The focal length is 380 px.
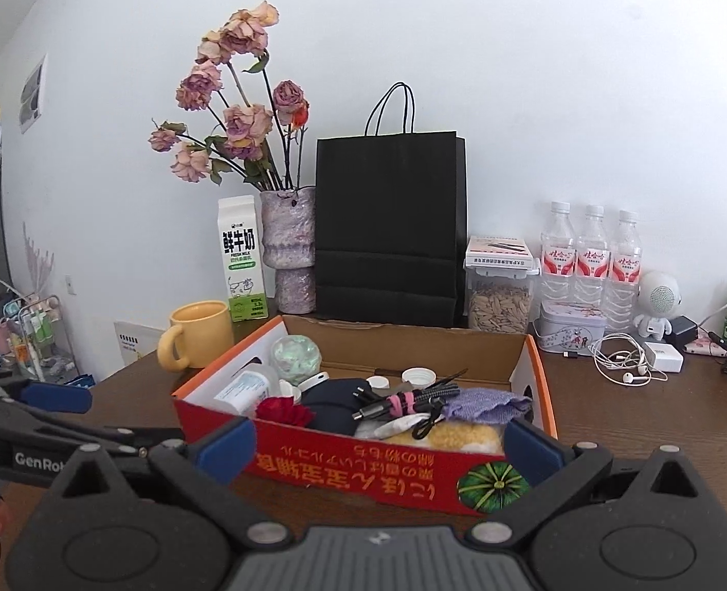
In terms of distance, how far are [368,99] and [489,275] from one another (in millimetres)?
417

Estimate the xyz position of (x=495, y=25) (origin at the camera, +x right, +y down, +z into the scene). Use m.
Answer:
(0.233, -0.506, 0.547)

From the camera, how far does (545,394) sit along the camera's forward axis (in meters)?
0.30

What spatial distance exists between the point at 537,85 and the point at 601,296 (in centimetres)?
39.0

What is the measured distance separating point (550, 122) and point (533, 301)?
322mm

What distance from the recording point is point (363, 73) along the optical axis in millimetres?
668

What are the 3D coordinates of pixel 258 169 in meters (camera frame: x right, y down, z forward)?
(-0.199, -0.239, 0.679)

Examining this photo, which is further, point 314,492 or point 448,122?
point 448,122

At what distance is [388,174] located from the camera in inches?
23.70

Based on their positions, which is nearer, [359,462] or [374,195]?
[359,462]

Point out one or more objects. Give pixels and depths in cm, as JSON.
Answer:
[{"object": "red cardboard box", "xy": [360, 473], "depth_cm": 27.2}, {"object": "purple cloth", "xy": [484, 401], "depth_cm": 30.1}]

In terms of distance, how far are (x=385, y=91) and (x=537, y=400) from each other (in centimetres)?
61.3

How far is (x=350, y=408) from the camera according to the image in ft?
1.19

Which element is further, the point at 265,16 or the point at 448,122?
the point at 448,122

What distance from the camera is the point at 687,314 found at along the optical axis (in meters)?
0.53

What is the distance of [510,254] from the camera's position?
51.4 cm

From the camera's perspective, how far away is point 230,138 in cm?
57.3

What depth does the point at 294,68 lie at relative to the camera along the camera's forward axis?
0.72 meters
